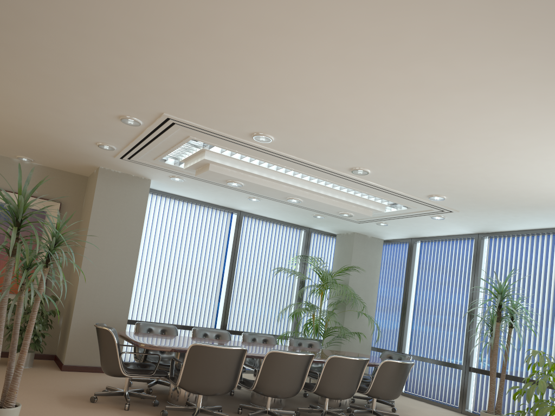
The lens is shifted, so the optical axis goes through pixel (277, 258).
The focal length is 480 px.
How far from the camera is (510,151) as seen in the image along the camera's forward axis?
14.6 ft

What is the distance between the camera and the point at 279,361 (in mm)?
5243

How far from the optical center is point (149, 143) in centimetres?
568

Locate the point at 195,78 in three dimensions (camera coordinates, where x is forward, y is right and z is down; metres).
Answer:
(3.84, -0.65, -1.45)

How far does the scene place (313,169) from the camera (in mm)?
5810

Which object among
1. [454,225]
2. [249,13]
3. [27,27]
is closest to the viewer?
[249,13]

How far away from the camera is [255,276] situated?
941 cm

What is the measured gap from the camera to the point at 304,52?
10.6 ft

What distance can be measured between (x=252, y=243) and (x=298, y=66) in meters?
6.09

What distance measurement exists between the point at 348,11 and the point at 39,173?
641 centimetres

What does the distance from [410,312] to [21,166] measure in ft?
23.9

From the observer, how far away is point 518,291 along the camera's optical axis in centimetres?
758

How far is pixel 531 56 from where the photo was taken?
2.92 metres

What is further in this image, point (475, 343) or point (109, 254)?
point (475, 343)

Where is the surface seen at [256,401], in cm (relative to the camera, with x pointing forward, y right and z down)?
(633, -28, 189)

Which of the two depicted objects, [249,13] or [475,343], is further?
[475,343]

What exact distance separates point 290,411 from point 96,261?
3.65 meters

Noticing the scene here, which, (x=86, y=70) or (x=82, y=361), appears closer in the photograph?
(x=86, y=70)

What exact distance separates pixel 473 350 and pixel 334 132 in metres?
5.16

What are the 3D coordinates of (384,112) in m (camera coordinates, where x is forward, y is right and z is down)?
(3.98, 0.89, -1.22)

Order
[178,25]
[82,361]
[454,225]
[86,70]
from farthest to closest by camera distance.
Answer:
[454,225] > [82,361] > [86,70] > [178,25]

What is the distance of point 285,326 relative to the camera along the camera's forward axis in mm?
9720

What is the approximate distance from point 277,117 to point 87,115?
2.11 metres
